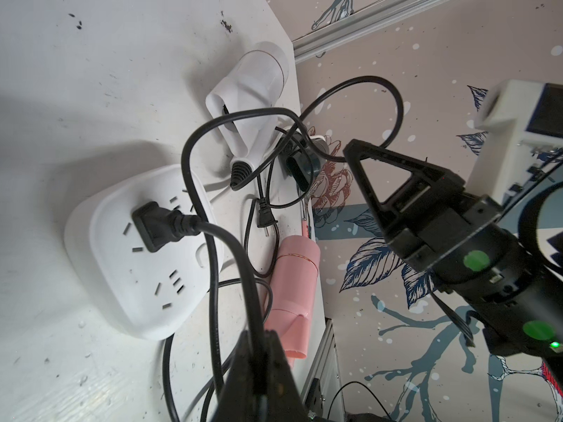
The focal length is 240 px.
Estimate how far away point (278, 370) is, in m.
0.072
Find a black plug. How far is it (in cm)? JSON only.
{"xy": [266, 218], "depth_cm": 34.3}
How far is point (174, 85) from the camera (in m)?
0.223
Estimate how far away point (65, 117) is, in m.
0.141
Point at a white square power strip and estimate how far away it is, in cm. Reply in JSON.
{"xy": [146, 289], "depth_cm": 14.6}
